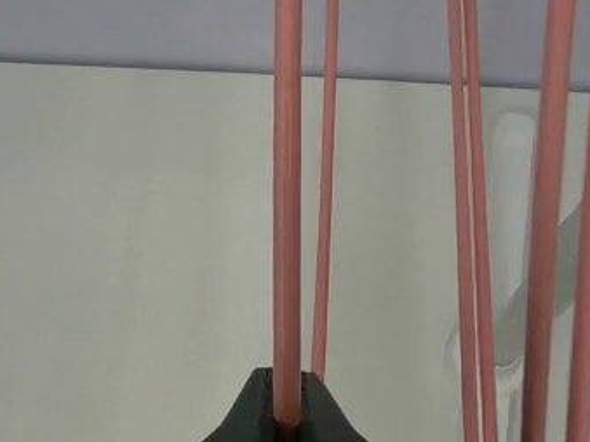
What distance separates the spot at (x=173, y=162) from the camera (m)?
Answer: 0.562
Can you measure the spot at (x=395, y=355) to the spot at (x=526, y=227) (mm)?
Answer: 134
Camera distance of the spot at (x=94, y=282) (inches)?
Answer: 20.9
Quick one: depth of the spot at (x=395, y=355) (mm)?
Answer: 493
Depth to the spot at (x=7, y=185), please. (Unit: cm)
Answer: 56.7
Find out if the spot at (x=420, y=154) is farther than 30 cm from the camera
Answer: yes
